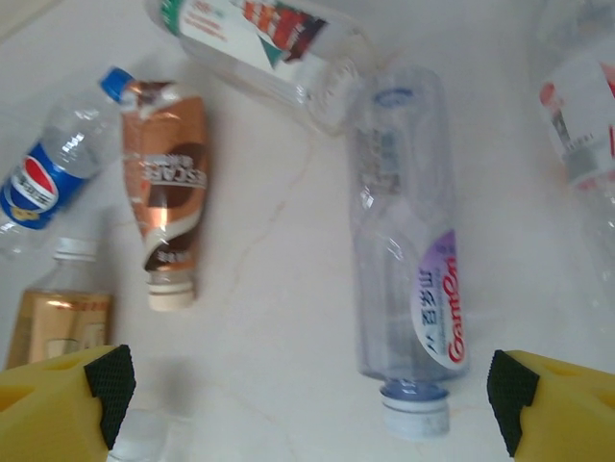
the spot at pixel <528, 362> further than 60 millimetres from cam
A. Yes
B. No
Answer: A
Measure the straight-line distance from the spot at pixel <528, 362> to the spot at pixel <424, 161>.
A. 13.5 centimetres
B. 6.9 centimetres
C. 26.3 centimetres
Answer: A
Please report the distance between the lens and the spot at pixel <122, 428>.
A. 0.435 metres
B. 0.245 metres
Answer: B
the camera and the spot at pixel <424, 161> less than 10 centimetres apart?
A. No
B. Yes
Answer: A
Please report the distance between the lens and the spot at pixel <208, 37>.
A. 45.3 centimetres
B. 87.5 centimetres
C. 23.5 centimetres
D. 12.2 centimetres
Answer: C
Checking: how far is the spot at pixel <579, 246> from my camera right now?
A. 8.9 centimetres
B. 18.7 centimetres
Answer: B
